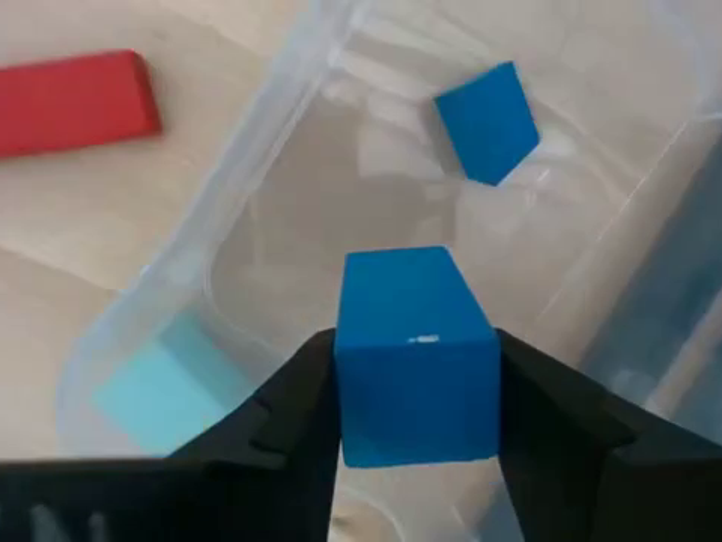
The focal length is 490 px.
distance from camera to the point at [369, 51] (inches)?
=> 6.3 in from the camera.
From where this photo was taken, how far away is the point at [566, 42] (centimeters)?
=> 16.5 cm, roughly.
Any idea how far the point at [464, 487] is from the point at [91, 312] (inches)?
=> They're about 6.4 in apart.
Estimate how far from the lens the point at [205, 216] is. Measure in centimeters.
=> Maybe 16.8 cm.
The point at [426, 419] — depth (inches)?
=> I'd say 3.4 in.
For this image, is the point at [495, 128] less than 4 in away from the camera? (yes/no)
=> no
